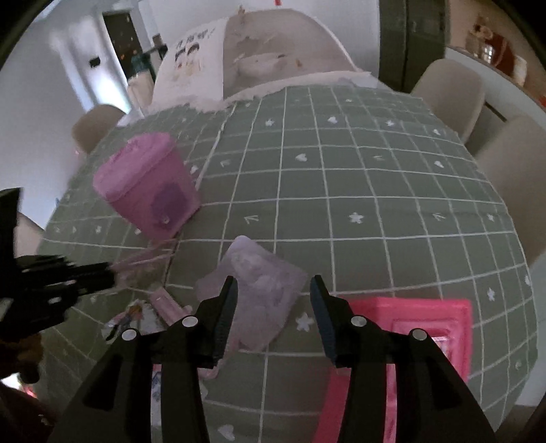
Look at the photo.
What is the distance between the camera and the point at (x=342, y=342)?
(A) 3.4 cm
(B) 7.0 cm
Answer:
B
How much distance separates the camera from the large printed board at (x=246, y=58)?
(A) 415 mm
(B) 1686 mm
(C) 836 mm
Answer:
A
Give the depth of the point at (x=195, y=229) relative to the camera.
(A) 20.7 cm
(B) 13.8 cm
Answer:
A
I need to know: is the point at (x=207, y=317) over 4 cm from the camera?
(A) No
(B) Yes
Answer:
B
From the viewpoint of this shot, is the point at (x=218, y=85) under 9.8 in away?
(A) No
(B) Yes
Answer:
A
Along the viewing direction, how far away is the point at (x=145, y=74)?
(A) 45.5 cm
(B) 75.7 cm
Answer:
A
